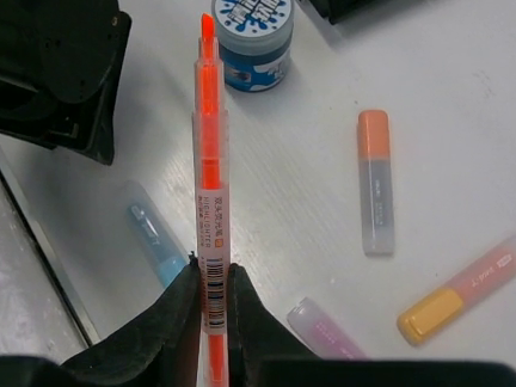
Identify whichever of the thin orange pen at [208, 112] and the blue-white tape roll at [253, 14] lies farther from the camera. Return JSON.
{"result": "blue-white tape roll"}

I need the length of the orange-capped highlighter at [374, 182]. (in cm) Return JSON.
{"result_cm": 11.9}

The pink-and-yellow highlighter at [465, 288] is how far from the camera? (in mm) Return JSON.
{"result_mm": 339}

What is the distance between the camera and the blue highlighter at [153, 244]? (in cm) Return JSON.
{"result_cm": 35.7}

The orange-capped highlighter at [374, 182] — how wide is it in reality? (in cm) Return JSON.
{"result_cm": 2.4}

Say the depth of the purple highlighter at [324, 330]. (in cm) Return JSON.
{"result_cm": 33.8}

